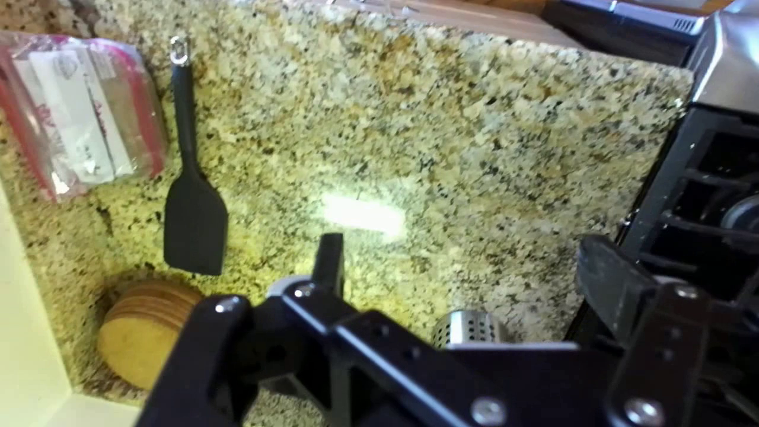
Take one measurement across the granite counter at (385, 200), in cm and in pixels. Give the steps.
True size ≈ 77.2 cm
Edge pixels: (10, 200), (632, 200)
Apparent size = 632 - 10 = 622 px
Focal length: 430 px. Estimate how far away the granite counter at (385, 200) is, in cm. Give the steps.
Depth = focal length × true size / apparent size = 430 × 77.2 / 622 = 53.4 cm
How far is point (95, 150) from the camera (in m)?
0.523
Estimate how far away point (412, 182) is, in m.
0.565
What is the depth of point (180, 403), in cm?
7.8
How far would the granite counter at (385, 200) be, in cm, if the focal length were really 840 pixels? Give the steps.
Depth = focal length × true size / apparent size = 840 × 77.2 / 622 = 104.3 cm
